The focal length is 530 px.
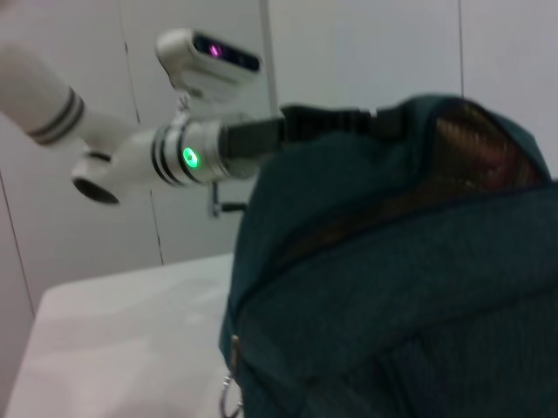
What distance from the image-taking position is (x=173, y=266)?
2.557 ft

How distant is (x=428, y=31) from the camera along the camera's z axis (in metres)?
0.711

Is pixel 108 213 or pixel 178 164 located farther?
pixel 108 213

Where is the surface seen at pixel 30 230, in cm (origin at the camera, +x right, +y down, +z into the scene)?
(-70.8, 5.3, 148.5)

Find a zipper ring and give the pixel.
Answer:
(228, 403)

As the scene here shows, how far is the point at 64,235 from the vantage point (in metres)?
1.494

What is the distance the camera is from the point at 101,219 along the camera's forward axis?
146.3cm

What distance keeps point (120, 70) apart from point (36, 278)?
70.0 cm

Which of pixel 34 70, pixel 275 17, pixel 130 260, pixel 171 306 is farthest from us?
pixel 130 260

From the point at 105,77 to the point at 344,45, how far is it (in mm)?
622

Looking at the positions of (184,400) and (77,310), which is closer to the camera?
(184,400)

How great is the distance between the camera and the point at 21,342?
170.2cm

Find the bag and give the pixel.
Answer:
[392, 288]

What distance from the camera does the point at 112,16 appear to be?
47.85 inches

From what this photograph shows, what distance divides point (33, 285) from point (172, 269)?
1.013 m

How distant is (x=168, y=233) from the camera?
4.751 feet

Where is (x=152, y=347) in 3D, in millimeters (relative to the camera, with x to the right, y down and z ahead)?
(-133, 136, 531)

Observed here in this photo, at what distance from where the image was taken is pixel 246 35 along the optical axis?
4.181ft

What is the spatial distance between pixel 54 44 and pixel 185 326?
0.917m
